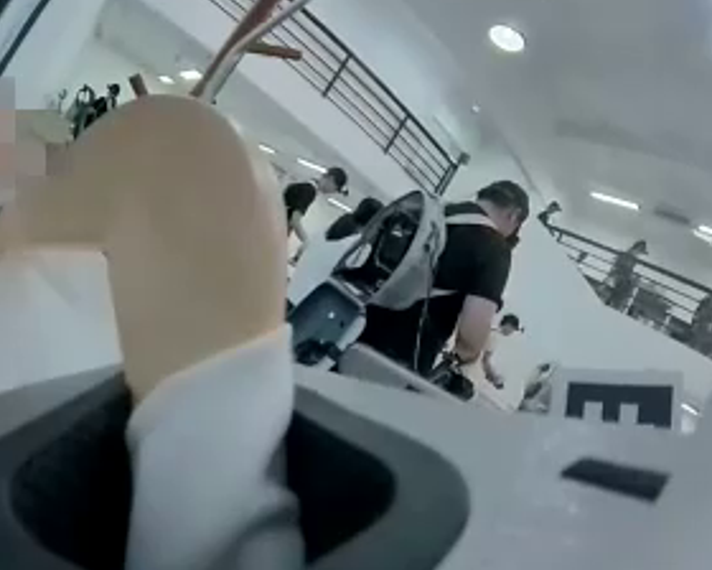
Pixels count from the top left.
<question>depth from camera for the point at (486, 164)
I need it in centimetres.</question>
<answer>Roughly 753.0 cm.</answer>
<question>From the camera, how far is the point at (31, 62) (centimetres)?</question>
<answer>The point at (31, 62) sits about 199.3 cm away.</answer>
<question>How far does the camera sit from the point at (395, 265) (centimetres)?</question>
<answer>Roughly 132.0 cm.</answer>
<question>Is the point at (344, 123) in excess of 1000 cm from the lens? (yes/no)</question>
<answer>No</answer>
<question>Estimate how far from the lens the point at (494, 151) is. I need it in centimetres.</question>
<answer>Approximately 749.2 cm.</answer>
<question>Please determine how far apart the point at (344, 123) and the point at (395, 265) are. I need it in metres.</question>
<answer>About 4.679 m.</answer>
